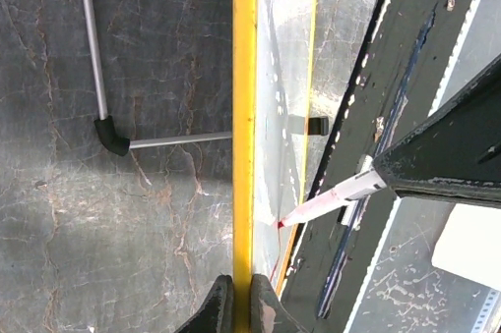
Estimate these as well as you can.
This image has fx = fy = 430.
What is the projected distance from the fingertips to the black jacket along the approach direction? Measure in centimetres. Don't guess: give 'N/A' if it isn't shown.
N/A
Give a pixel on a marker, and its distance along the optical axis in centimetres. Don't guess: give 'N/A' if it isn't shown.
x=331, y=198, 18.3 cm
